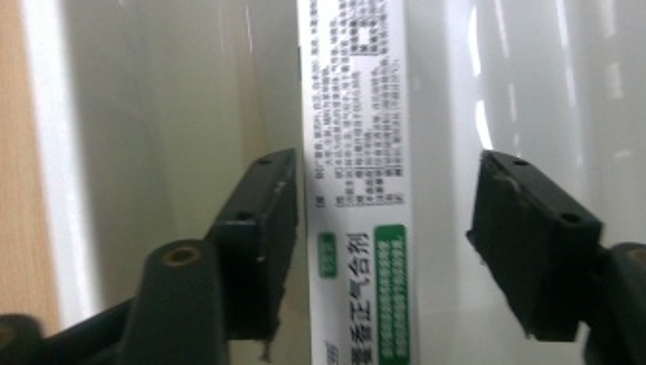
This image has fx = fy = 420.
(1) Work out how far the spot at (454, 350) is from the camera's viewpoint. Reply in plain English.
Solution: In this image, the depth of the spot at (454, 350) is roughly 8 inches.
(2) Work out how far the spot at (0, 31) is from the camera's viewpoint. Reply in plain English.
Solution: In this image, the depth of the spot at (0, 31) is roughly 8 inches.
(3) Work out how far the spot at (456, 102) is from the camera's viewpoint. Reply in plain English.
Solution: In this image, the depth of the spot at (456, 102) is roughly 8 inches.
